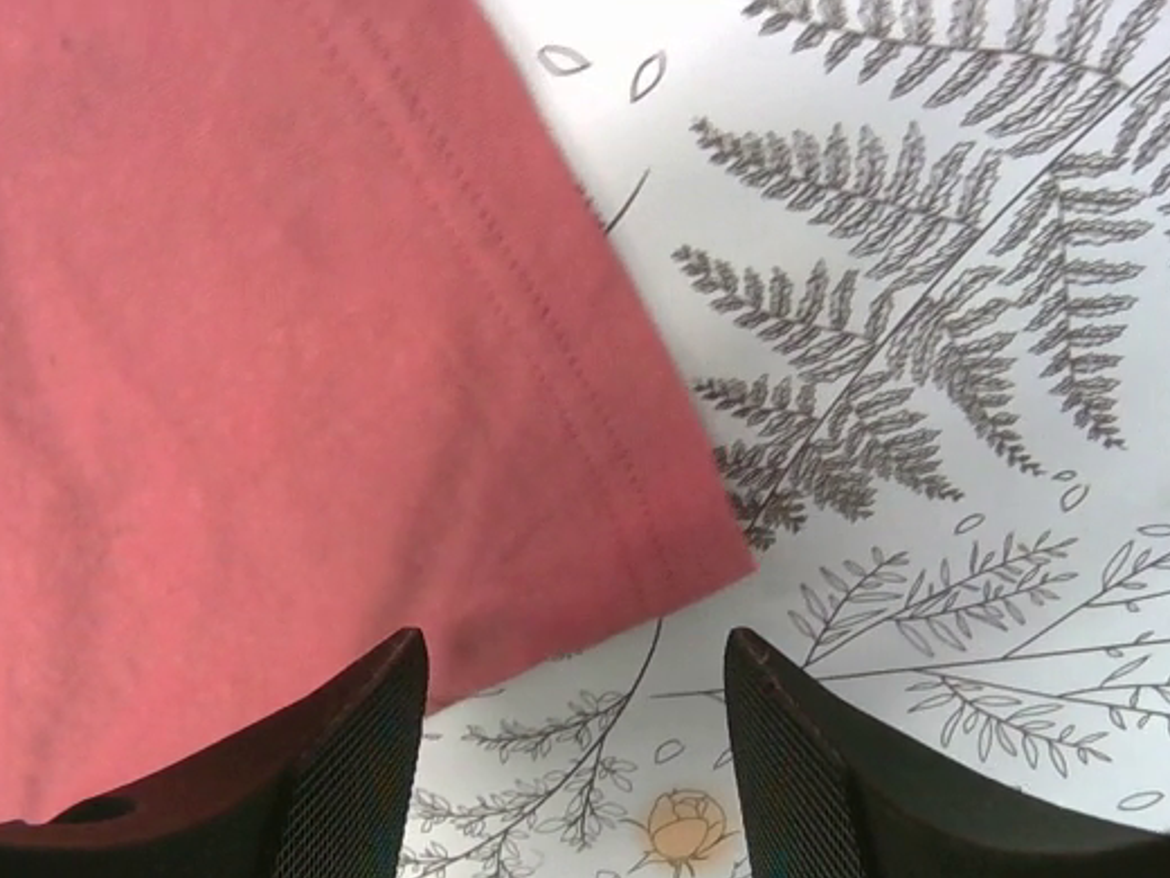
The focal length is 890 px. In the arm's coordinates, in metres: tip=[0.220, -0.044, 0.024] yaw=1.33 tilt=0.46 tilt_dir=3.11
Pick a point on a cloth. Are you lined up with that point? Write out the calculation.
Cloth: pixel (262, 356)
Going straight down, the gripper lands at: (582, 607)
Error right in the image ~ -0.054 m
Error up in the image ~ 0.045 m
Image right, in the arm's axes = (cos(yaw), sin(yaw)) = (cos(1.33), sin(1.33)) = (0.238, 0.971)
Image up, in the arm's axes = (-sin(yaw), cos(yaw)) = (-0.971, 0.238)
Move = error right * image right + error up * image up = -0.054 * (0.238, 0.971) + 0.045 * (-0.971, 0.238) = (-0.057, -0.042) m
Target = tip + move = (0.220, -0.044) + (-0.057, -0.042) = (0.163, -0.086) m
Length of the move = sqrt((-0.057)**2 + (-0.042)**2) = 0.071 m
Lined up (within 0.02 m)? 0.071 >= 0.02, so no
